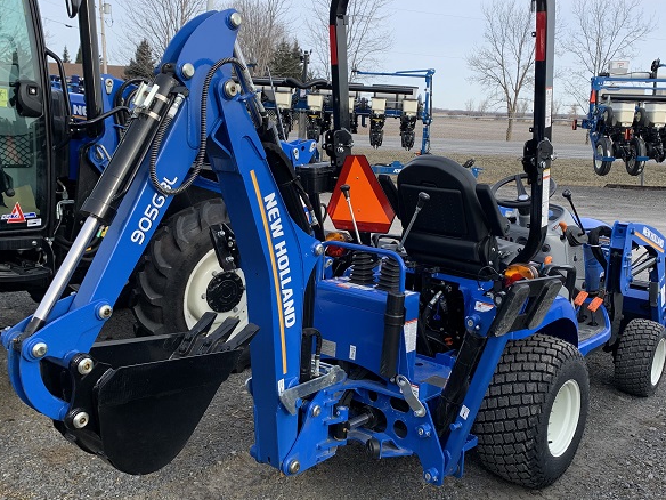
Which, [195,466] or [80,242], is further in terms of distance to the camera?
[195,466]

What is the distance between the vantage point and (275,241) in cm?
275

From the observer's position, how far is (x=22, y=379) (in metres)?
2.17

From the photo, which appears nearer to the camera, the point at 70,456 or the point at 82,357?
the point at 82,357

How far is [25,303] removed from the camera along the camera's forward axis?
622 centimetres

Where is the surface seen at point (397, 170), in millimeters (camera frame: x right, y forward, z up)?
(342, 3865, 421)

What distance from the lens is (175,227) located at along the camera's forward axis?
4.50m

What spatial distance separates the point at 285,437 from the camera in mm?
2869

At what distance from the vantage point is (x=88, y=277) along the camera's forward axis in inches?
92.3

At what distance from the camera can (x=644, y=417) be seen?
4273mm

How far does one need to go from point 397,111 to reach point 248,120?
17337mm

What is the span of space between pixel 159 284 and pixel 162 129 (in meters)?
2.16

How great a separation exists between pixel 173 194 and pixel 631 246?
330 cm

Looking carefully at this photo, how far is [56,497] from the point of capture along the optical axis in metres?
3.26

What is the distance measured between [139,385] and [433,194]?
1.66m

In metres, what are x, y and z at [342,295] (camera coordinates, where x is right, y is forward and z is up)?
(0.04, 3.13, -0.19)

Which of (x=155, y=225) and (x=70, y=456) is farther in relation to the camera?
(x=70, y=456)

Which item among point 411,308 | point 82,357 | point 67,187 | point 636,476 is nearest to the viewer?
point 82,357

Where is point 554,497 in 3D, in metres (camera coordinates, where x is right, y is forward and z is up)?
(1.03, 3.38, -1.15)

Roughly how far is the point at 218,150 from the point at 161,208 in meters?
0.32

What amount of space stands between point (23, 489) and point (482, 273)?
2262 mm

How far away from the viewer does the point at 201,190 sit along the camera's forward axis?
5133 mm

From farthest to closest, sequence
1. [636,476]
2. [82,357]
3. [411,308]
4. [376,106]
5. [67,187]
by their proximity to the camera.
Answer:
[376,106]
[67,187]
[636,476]
[411,308]
[82,357]
